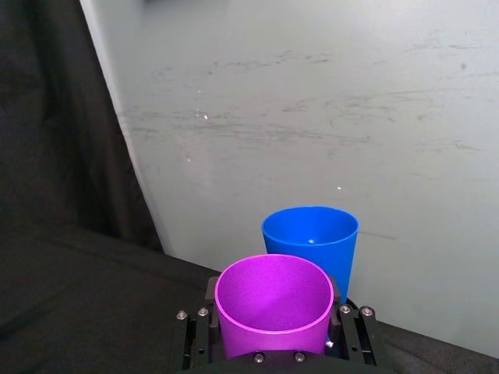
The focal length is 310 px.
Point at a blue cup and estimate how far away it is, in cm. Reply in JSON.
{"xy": [320, 234], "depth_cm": 23.1}
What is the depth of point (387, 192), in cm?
54.9
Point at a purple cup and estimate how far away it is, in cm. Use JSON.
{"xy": [273, 298], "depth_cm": 16.3}
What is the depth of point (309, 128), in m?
0.591
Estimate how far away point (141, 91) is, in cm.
82.3
